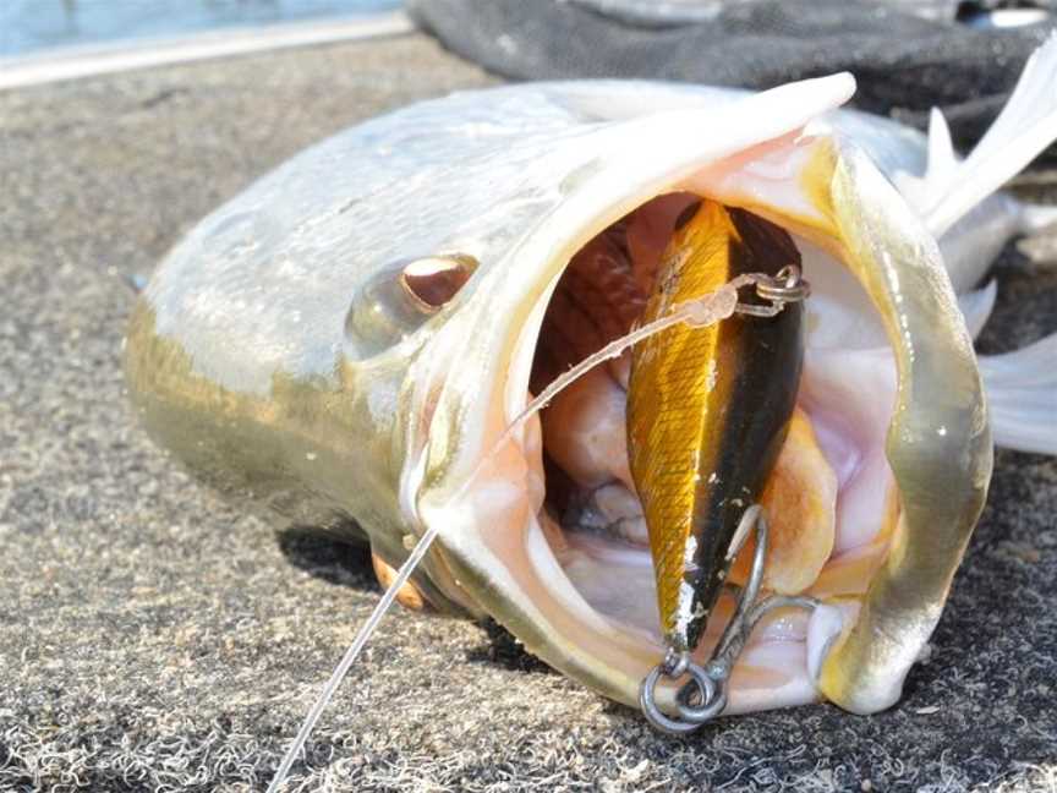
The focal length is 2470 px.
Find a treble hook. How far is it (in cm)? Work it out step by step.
Position in the image: (729, 644)
Endpoints: (666, 732), (766, 519)
Size in pixels = sqrt((766 - 666)**2 + (732 - 519)**2) = 235 px
Real size ~ 3.3 cm
Distance from the camera = focal length * real size / size in pixels = 2470 * 3.3 / 235 = 34.7 cm
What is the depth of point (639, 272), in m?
0.407
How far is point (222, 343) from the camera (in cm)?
39.6
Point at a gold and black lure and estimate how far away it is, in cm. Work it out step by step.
Position in the image: (712, 438)
Endpoints: (683, 728), (734, 211)
Size in pixels = sqrt((734 - 683)**2 + (728 - 211)**2) = 520 px
Real size ~ 7.4 cm
Distance from the camera = focal length * real size / size in pixels = 2470 * 7.4 / 520 = 35.1 cm
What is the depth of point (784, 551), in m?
0.359
